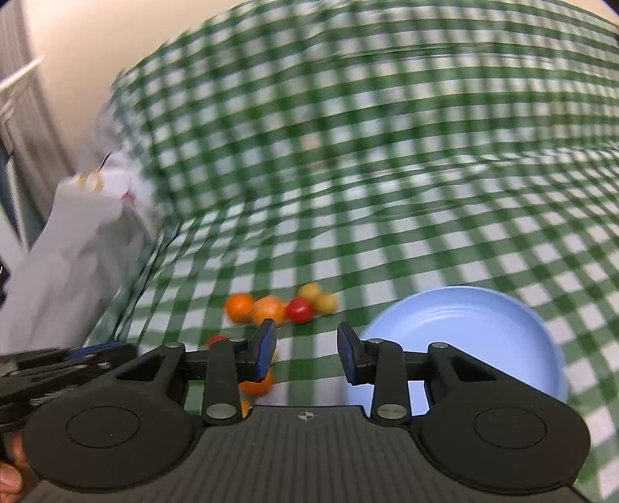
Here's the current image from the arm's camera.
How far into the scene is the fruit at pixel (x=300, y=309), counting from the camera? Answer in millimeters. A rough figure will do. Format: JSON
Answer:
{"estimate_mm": 341}
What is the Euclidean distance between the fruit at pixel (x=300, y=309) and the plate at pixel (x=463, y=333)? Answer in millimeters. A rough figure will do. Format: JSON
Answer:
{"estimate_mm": 190}
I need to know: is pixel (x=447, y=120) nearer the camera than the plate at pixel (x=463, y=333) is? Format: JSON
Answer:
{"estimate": false}
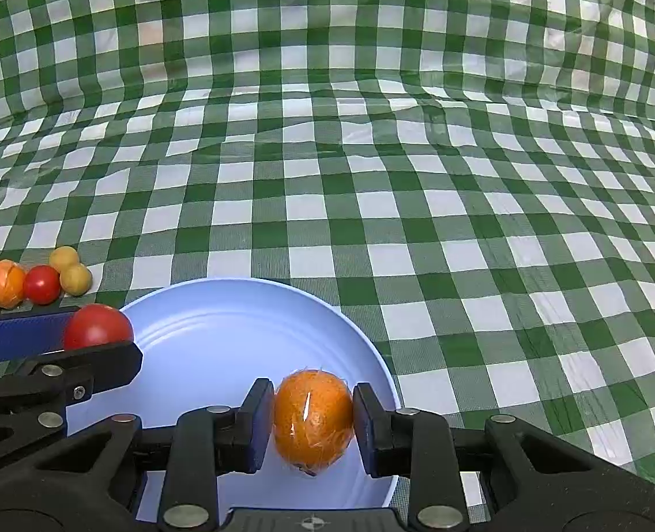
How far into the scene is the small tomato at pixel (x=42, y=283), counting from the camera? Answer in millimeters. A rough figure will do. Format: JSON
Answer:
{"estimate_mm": 280}
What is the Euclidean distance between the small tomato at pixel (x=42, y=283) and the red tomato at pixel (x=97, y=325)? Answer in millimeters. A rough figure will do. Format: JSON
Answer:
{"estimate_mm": 181}
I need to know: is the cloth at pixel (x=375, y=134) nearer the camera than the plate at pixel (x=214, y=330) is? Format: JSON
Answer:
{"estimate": false}
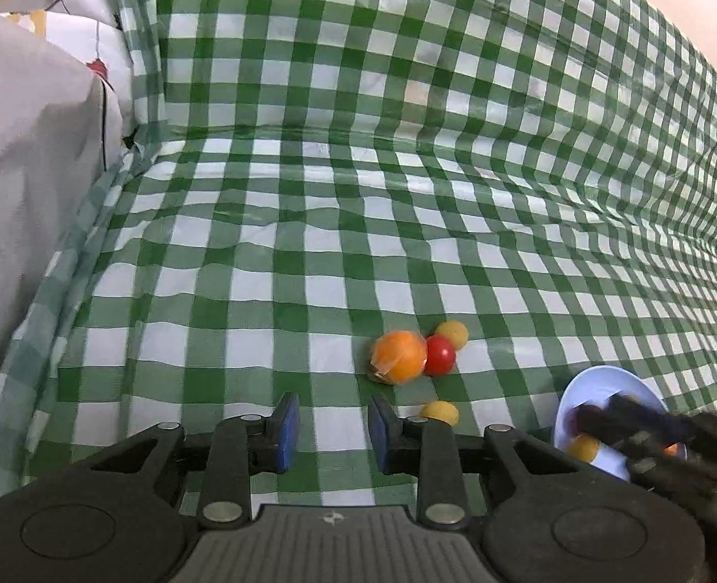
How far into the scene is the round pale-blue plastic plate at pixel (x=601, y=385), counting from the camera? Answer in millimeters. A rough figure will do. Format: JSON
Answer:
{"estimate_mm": 299}
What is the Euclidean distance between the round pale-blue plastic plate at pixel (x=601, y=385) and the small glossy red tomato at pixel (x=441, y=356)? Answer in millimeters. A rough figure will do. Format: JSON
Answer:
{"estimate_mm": 177}
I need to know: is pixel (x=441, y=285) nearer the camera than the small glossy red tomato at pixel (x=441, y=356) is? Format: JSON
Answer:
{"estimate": false}
